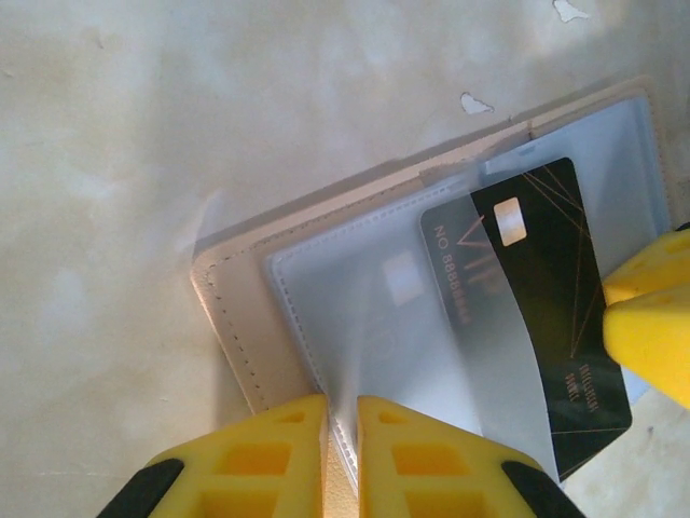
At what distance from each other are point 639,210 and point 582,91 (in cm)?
4.7

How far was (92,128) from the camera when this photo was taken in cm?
7.8

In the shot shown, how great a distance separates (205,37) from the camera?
3.39 inches

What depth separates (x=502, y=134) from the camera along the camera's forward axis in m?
0.12

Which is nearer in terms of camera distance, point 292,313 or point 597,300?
point 292,313

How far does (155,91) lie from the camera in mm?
82

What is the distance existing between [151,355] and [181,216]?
2.8cm

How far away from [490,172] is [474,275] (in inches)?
1.16

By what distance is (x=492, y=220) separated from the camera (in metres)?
0.11

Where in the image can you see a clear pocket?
[367, 313]

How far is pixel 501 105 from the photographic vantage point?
122 mm

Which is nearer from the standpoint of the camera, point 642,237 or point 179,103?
point 179,103

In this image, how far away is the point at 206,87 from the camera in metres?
0.09

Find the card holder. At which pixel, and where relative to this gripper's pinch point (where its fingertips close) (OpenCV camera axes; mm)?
(323, 281), offset (-4, -30, 2)

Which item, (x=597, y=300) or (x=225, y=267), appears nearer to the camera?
(x=225, y=267)

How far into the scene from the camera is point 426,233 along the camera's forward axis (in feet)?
0.35

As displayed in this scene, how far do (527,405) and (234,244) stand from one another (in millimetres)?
94

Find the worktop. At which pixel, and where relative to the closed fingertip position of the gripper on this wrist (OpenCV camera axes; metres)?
(108,162), offset (-0.044, -0.053, -0.015)

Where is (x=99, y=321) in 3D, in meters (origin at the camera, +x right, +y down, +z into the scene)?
(-0.045, 0.011, 0.079)

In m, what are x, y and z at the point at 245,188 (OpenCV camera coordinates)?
(-0.020, -0.016, 0.091)
